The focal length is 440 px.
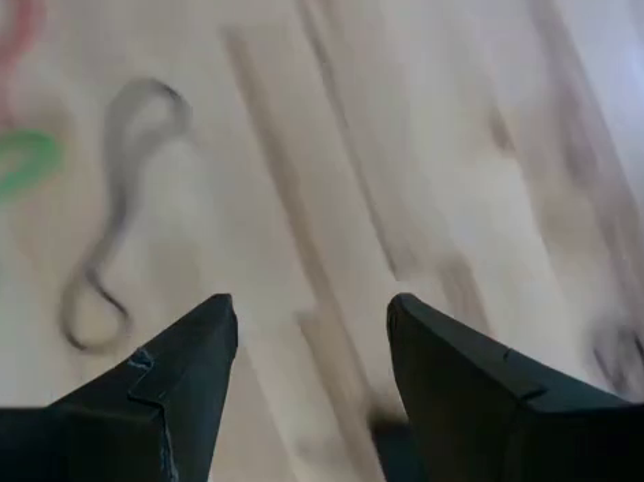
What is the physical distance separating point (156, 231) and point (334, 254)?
0.311ft

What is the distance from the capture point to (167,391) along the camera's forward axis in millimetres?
59

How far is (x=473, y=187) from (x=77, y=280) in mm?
218

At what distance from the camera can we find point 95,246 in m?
0.221

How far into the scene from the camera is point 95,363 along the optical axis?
8.82 inches

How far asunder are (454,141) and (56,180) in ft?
0.695

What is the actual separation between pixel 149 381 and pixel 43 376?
0.206 metres

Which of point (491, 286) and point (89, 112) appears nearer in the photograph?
point (89, 112)

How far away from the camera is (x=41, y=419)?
33mm

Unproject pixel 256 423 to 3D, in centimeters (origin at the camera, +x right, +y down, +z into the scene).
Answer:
(-3.6, 10.0, 24.1)

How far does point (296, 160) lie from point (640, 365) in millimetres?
232

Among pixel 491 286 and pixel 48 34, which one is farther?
pixel 491 286

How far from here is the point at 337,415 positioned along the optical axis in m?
0.248

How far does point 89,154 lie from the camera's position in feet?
0.714

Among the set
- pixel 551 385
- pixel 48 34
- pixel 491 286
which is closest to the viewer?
pixel 551 385

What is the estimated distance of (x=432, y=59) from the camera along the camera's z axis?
0.246 meters

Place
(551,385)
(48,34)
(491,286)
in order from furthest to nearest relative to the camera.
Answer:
(491,286)
(48,34)
(551,385)

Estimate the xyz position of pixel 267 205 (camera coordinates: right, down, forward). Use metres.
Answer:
(-0.029, -0.019, 0.235)

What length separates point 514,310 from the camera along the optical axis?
0.262 metres

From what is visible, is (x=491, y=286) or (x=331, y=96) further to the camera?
(x=491, y=286)

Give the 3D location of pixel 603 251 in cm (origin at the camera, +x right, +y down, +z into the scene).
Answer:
(15.9, 0.6, 26.9)

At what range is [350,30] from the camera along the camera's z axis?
0.779ft

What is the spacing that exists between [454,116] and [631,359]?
17.5cm
